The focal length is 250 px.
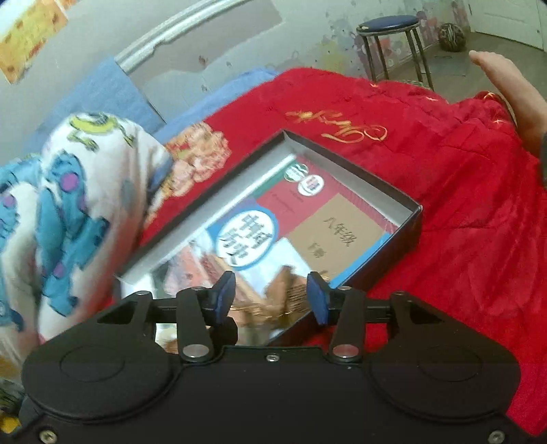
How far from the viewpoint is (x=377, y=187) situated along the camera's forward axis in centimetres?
21.6

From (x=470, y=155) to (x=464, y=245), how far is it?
98mm

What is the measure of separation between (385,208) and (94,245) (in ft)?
1.279

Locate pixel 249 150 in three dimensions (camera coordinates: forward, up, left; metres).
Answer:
(0.409, 0.105, 0.037)

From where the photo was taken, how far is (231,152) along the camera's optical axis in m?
0.430

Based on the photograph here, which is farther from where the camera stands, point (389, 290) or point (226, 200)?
point (226, 200)

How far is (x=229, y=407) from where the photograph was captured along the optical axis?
0.039 m

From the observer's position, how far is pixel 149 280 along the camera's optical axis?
31.5 centimetres

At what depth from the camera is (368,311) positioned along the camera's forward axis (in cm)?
8.0

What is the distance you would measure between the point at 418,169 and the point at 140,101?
3.411ft

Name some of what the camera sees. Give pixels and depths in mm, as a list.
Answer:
- cartoon-print pillow [68, 205]: 294 mm
- shallow black box [411, 218]: 168 mm
- textbook [307, 222]: 258 mm
- red blanket [461, 239]: 172 mm

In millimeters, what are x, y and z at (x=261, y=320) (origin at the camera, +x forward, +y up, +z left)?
(184, -81, 8)

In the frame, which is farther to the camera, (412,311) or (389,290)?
(389,290)

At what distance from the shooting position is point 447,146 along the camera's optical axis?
8.55 inches

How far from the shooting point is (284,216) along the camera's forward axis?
0.910 ft

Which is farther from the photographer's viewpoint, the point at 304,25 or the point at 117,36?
the point at 304,25

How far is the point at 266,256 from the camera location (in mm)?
257

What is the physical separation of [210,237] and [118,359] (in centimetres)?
26.7
